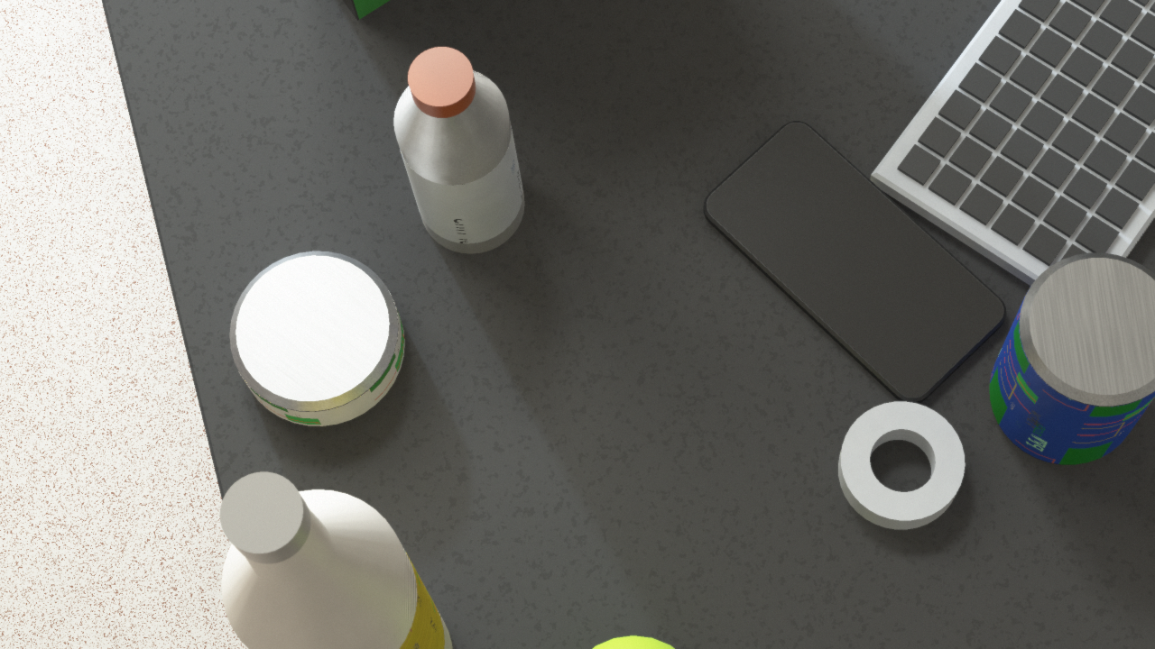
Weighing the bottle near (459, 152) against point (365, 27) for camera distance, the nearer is the bottle near (459, 152).
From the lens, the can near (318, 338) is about 106.7 cm away.
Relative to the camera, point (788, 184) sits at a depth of 111.1 cm.
